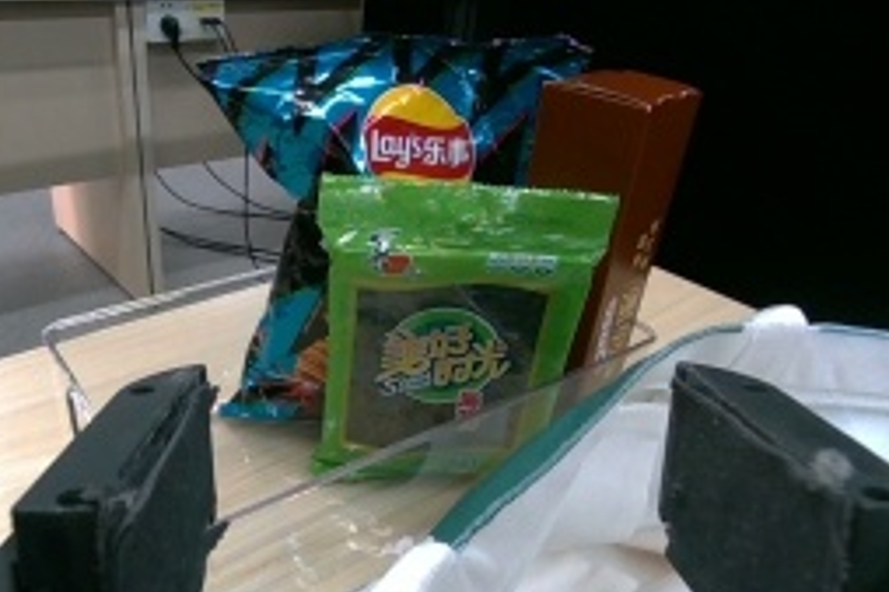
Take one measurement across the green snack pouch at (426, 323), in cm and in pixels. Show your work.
Physical size ≈ 10.3 cm
Opposite edges: (329, 322), (574, 325)
Size in pixels = √((574 - 329)² + (325 - 322)²) = 245 px
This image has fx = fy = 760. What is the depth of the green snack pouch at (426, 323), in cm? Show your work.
Distance from the camera = focal length · physical size / size in pixels = 760 · 10.3 / 245 = 32.0 cm
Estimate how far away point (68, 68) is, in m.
1.415
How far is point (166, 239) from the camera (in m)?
2.042
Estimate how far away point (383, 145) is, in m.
0.327
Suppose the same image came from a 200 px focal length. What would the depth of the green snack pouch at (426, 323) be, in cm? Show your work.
Distance from the camera = focal length · physical size / size in pixels = 200 · 10.3 / 245 = 8.4 cm
